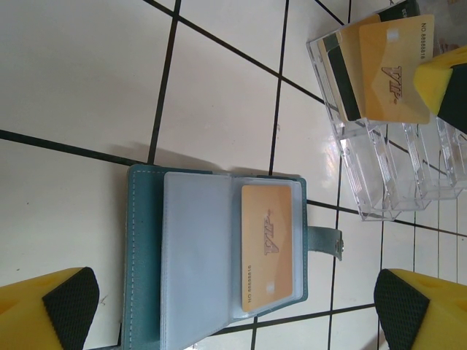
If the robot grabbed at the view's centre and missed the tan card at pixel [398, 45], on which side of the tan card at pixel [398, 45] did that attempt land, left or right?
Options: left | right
left
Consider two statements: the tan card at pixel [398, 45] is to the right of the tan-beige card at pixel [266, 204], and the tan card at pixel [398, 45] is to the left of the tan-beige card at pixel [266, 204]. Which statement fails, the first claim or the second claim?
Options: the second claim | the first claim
the second claim
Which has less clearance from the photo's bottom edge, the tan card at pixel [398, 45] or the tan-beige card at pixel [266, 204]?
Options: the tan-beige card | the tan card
the tan-beige card
